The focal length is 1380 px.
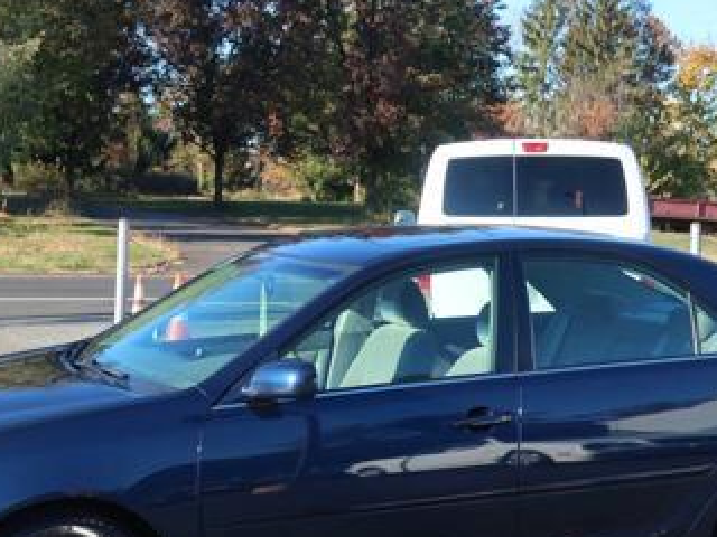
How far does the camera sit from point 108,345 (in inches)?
221

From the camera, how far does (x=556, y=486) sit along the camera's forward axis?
4986mm

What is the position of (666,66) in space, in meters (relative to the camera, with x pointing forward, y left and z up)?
(77.25, -17.12, 11.25)

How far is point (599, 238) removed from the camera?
5.54m

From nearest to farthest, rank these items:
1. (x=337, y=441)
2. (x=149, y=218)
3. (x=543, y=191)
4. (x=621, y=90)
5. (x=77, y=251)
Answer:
(x=337, y=441) < (x=543, y=191) < (x=77, y=251) < (x=149, y=218) < (x=621, y=90)

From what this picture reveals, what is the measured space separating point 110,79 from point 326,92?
8.50 metres

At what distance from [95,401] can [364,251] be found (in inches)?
49.6

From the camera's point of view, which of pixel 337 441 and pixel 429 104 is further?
pixel 429 104

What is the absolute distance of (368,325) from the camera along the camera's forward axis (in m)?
5.03

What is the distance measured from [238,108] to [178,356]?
1847 inches

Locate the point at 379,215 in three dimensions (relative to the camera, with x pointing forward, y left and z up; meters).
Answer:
(52.50, -0.81, 1.99)

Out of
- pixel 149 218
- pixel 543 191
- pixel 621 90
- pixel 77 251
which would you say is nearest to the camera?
pixel 543 191

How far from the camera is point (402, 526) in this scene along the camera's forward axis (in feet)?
15.7

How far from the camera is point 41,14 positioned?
43.1m

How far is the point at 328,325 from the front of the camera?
16.2 ft

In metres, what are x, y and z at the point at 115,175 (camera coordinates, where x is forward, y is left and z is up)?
(73.55, 12.87, 4.91)

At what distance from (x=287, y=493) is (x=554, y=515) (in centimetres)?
104

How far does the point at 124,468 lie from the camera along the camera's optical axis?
176 inches

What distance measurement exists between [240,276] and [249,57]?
46.9m

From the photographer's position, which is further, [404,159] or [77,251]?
[404,159]

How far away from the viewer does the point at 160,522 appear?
14.8ft

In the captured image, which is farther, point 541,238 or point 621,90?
point 621,90

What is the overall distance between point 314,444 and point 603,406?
3.76ft
